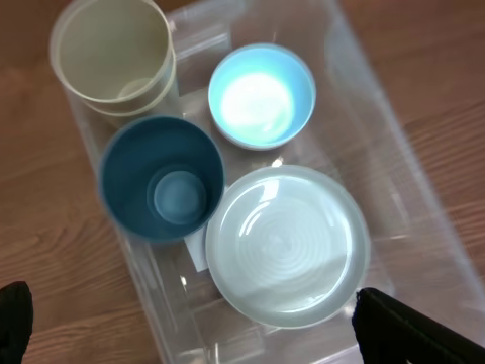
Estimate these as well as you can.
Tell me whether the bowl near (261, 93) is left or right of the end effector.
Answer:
right
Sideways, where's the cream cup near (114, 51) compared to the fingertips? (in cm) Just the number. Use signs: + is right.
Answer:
-7.7
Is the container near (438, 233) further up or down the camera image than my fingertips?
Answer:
up
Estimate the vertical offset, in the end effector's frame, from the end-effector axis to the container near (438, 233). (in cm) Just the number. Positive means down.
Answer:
+16.2
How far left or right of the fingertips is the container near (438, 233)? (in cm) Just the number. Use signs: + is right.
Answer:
+30.2
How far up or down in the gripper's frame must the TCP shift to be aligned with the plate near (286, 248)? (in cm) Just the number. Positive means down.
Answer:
+17.6
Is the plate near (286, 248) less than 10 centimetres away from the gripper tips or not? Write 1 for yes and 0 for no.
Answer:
0
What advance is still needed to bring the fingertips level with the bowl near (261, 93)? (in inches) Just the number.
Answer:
13.3
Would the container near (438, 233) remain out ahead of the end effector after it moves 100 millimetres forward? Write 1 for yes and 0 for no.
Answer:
1
